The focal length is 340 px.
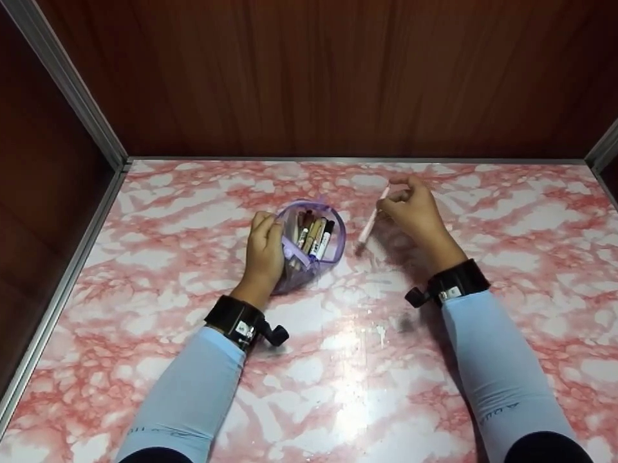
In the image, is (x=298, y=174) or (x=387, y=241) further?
(x=298, y=174)

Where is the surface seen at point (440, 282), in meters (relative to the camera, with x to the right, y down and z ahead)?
(0.201, 0.077, 0.509)

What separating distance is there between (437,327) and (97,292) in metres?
0.615

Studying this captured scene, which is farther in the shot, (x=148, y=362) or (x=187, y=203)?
(x=187, y=203)

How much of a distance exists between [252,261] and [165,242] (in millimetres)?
228

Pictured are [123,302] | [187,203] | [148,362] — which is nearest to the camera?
[148,362]

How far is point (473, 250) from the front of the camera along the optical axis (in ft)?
2.192

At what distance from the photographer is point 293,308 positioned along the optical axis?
23.79 inches

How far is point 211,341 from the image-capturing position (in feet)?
1.651

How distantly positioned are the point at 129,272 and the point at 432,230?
56.0cm

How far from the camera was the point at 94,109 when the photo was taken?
2.475 ft

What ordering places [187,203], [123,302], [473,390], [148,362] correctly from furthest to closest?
[187,203] → [123,302] → [148,362] → [473,390]

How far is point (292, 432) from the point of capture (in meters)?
0.493

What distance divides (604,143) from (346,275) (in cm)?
71.9

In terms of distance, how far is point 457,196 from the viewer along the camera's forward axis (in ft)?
2.464

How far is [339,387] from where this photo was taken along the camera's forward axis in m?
0.526

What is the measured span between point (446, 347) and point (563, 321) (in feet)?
0.717

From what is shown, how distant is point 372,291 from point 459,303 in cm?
16.1

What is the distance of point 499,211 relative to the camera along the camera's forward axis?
72.4cm

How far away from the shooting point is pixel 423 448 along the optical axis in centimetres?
47.4

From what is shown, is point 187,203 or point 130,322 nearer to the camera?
point 130,322

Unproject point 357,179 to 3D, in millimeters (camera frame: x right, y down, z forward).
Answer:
(113, -120, 785)

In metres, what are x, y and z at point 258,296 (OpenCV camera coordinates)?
(-0.083, 0.109, 0.565)
